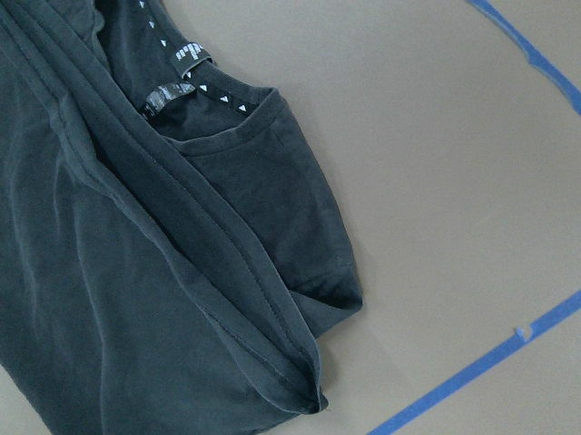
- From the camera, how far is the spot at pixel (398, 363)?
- About 320 millimetres.
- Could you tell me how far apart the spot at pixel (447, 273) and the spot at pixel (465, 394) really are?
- About 90 millimetres.
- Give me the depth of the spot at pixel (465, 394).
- About 307 millimetres.
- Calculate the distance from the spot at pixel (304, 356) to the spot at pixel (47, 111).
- About 335 millimetres.
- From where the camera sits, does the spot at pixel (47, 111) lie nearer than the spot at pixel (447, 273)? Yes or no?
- No.
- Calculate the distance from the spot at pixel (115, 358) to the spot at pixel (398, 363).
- About 258 millimetres.
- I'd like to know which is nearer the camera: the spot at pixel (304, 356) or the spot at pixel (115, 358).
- The spot at pixel (304, 356).
